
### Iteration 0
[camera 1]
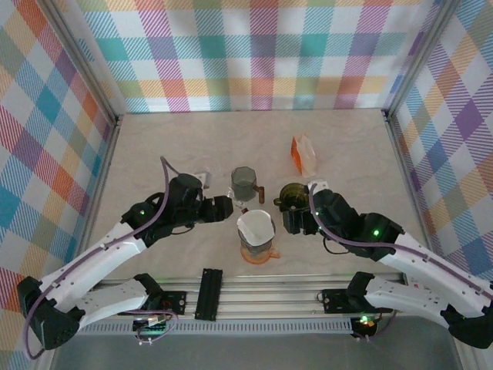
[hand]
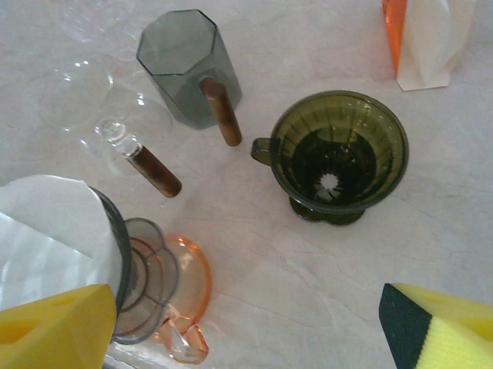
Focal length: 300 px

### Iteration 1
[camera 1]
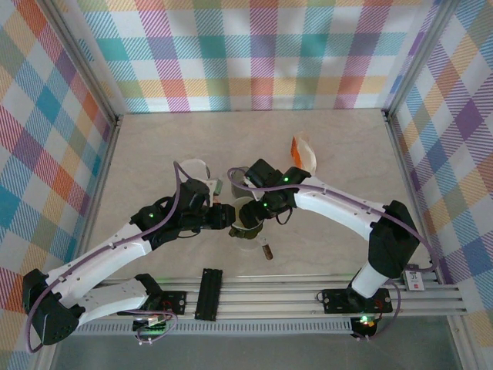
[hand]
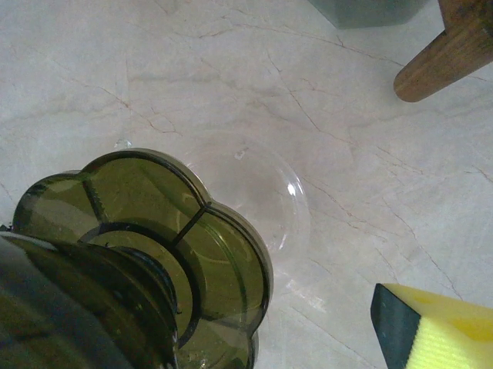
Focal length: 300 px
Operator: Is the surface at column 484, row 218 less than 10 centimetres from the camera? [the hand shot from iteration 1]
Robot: No
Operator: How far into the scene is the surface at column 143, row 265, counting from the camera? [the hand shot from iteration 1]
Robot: Roughly 8.8 centimetres
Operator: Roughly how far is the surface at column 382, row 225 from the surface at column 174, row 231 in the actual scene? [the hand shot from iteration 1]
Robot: Roughly 14.8 centimetres
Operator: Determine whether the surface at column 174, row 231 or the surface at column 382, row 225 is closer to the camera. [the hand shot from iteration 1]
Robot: The surface at column 174, row 231
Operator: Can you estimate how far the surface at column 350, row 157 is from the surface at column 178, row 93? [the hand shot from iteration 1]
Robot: Roughly 12.1 centimetres
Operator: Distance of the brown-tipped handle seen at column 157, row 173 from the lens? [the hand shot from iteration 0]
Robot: Roughly 28.5 centimetres
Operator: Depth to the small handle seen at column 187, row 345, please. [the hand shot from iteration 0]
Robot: Roughly 22.9 centimetres
